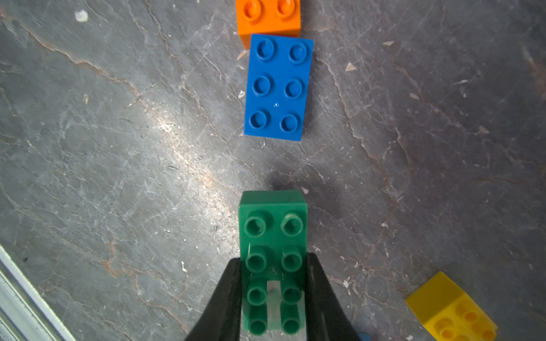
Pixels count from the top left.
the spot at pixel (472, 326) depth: 4.6 inches.
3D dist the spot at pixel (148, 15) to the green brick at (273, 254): 5.7 inches.
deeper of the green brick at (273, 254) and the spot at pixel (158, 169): The spot at pixel (158, 169).
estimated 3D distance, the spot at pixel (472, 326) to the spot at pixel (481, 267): 1.5 inches.
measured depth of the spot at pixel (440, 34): 4.3 inches.
